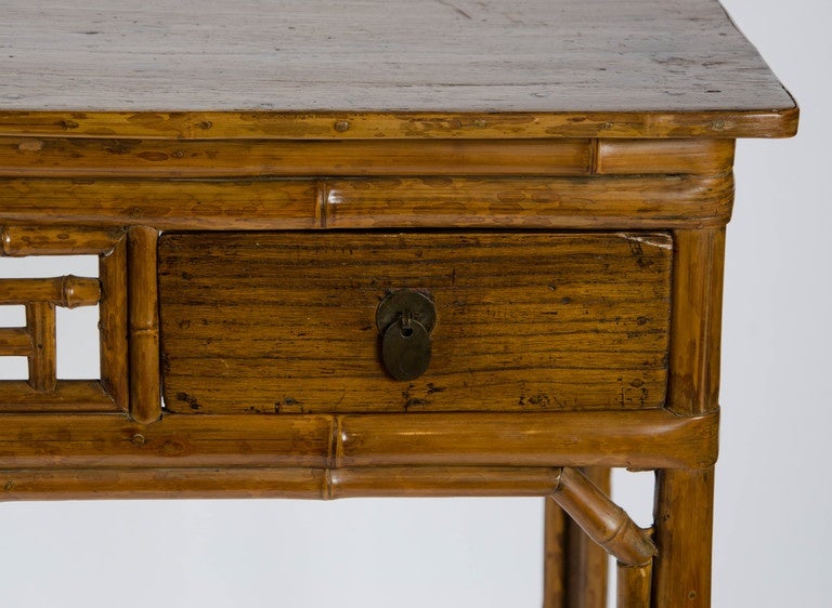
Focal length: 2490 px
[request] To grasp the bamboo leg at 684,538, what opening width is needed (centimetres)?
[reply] The bamboo leg at 684,538: about 3 cm.
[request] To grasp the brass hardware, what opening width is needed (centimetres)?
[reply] Somewhere near 3 cm.
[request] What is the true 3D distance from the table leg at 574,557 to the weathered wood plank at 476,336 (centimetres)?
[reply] Around 52 cm, point to point.
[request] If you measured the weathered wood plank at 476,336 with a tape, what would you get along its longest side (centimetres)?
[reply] 30 cm end to end.
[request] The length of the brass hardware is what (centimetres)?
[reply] 5 cm.
